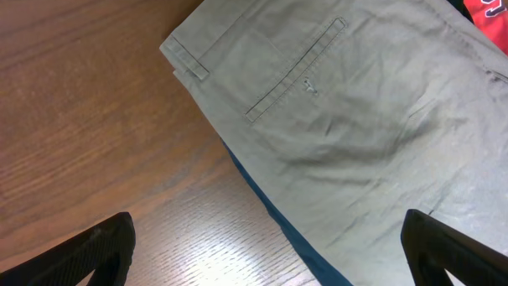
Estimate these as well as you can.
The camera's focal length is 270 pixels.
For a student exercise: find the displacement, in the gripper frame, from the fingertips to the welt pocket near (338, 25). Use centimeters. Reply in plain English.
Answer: 7.1 cm right, 5.7 cm up and 22.0 cm forward in the hand's frame.
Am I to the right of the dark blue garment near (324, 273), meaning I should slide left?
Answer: No.
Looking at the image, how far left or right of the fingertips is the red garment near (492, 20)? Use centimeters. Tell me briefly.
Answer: Roughly 26.8 cm right.
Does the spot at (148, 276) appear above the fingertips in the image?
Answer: No.
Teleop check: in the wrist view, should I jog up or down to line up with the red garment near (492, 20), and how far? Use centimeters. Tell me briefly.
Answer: Looks like 6.1 cm up.
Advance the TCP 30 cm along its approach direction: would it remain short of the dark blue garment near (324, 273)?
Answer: No.
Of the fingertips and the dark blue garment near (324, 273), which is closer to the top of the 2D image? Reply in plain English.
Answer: The fingertips are nearer the top of the 2D image than the dark blue garment near (324, 273).
